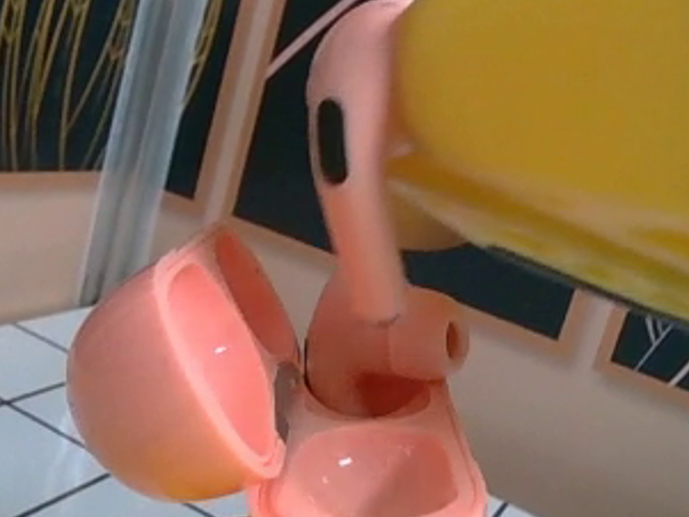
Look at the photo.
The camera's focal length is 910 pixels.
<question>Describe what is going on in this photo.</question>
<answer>A pink earbud with a black oval mark is next to a yellow gripper part, above an open pink case. The case has a rounded lid and stands near a white tiled surface. Behind it are a pale wall and dark panels with light brown frames.</answer>
<question>What is the direct line distance between the pale pink earbud near (355, 168) and the spot at (62, 229) in centimetres?</question>
<answer>around 76.2 centimetres</answer>
<question>What's the 3D distance the spot at (687, 19) to the spot at (552, 76) in centimetres?</question>
<answer>around 1.1 centimetres</answer>
<question>depth of the pale pink earbud near (355, 168)
In centimetres, please.</question>
<answer>around 8.7 centimetres</answer>
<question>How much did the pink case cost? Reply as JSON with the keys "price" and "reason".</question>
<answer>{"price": null, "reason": "The photo does not show what the case cost, so I can't tell."}</answer>
<question>Quick one: depth of the spot at (181, 51) in centimetres?</question>
<answer>around 80.9 centimetres</answer>
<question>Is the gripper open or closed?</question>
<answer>It appears to be closed on something, though its grip is only partly visible.</answer>
